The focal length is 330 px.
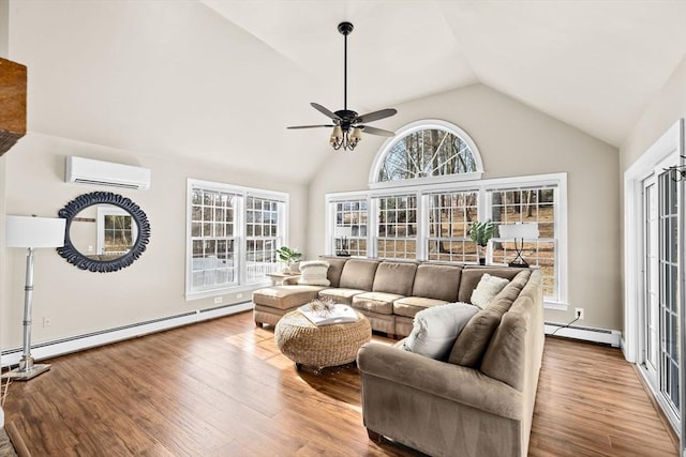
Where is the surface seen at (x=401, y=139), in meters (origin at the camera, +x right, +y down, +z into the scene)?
(1.03, -1.57, 5.89)

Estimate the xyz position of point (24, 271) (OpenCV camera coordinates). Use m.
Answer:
(-3.40, 0.46, 3.57)

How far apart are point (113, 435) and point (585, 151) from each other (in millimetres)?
5655

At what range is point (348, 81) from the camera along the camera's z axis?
4.73 meters

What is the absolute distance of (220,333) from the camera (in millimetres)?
4625

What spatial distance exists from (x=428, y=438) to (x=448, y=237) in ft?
12.5

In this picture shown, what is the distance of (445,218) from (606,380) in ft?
9.55

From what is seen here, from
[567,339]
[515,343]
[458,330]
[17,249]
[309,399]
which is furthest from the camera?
[567,339]

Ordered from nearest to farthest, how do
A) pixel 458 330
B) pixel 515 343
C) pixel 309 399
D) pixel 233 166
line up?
1. pixel 515 343
2. pixel 458 330
3. pixel 309 399
4. pixel 233 166

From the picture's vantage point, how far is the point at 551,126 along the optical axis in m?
4.48

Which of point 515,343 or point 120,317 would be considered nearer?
point 515,343

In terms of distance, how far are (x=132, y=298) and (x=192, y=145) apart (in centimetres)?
225

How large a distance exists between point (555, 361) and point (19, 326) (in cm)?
577

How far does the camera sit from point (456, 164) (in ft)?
17.5

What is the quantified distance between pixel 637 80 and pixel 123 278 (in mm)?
5710

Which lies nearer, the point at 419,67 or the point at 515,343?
the point at 515,343

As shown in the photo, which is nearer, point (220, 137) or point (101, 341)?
point (101, 341)

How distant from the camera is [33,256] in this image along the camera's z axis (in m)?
3.46

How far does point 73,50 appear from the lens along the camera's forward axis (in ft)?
10.3

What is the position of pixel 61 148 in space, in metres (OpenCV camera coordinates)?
(-3.23, -0.92, 3.84)

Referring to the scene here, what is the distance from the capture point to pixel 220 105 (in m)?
4.45

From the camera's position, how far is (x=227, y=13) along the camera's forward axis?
3.33 m

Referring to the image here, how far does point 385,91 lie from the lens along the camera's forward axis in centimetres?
518
